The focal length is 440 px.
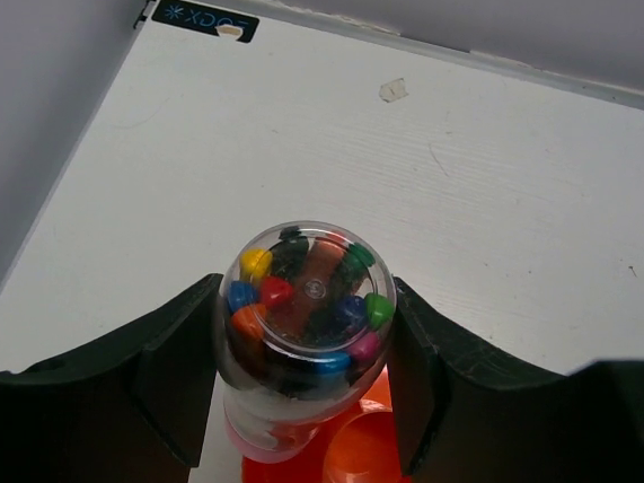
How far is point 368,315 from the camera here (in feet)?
0.380

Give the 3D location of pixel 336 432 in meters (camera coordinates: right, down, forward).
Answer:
(0.008, 0.101, 0.234)

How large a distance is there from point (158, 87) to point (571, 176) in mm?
404

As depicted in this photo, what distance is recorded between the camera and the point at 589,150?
415 millimetres

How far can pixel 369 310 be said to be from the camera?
117 mm

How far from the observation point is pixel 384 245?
38.3 cm

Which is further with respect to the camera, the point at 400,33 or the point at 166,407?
the point at 400,33

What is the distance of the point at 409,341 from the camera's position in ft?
0.337

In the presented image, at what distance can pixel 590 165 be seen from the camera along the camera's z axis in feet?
1.344

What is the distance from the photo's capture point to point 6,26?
35.0 cm

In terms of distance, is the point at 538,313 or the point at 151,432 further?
the point at 538,313

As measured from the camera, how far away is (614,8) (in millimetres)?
385

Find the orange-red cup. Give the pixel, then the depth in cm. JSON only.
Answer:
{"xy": [362, 474], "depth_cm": 24.0}

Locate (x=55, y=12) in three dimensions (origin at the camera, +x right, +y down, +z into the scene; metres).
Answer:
(-0.241, -0.207, 0.393)

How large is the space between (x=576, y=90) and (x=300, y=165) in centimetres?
28.8

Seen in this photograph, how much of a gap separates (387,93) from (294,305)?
36.4 cm

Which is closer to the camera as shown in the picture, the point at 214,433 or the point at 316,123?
the point at 214,433

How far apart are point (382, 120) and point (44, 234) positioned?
0.324 meters
